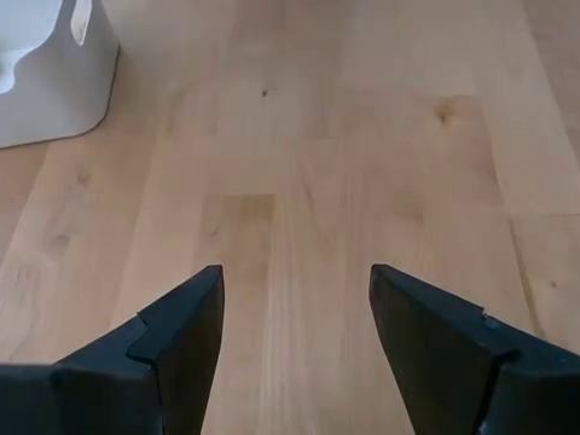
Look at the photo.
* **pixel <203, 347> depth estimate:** 8.2 centimetres
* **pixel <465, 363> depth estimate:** 6.6 centimetres
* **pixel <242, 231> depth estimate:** 25.1 centimetres
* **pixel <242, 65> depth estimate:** 32.5 centimetres
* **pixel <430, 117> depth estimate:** 27.9 centimetres
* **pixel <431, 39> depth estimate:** 31.6 centimetres
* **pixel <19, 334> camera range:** 23.1 centimetres
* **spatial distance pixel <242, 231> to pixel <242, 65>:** 15.5 centimetres
